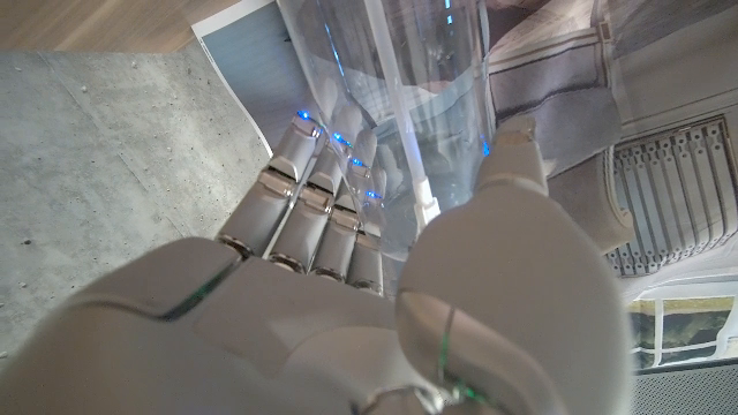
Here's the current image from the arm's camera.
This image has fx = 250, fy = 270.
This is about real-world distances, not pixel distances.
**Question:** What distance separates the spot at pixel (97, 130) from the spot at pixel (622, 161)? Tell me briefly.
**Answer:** Around 70.0 cm.

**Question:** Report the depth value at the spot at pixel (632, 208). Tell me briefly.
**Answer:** 37.4 cm or so.

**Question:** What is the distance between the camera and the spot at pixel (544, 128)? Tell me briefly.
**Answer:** Around 39.7 cm.

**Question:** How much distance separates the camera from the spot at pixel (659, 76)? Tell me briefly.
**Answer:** Looks like 33.5 cm.

